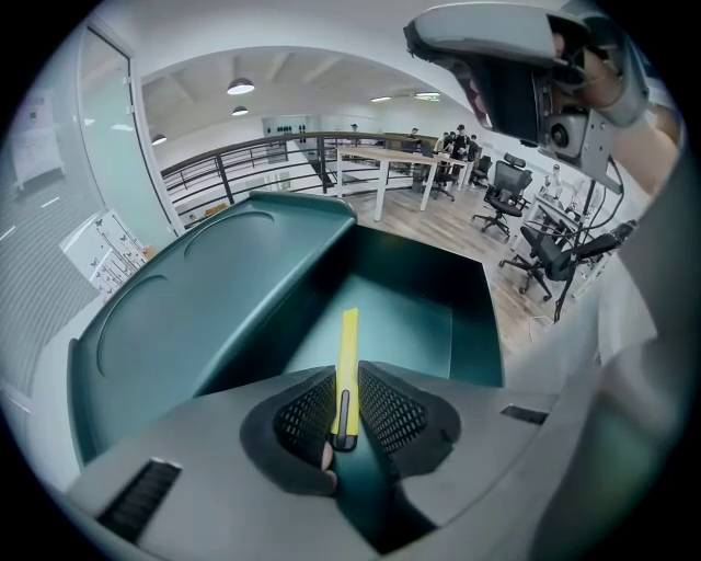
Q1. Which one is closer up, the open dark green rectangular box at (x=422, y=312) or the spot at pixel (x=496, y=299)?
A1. The closer one is the open dark green rectangular box at (x=422, y=312).

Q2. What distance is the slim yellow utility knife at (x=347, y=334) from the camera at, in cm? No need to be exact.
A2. It's 13 centimetres away.

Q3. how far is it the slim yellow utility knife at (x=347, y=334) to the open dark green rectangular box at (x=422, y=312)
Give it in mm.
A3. They're about 76 millimetres apart.

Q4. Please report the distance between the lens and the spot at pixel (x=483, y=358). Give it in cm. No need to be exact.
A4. The camera is 8 centimetres from the spot at pixel (x=483, y=358).

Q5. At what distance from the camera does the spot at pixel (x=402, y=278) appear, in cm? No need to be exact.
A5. It's 16 centimetres away.

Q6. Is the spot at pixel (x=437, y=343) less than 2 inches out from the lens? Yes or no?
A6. No.

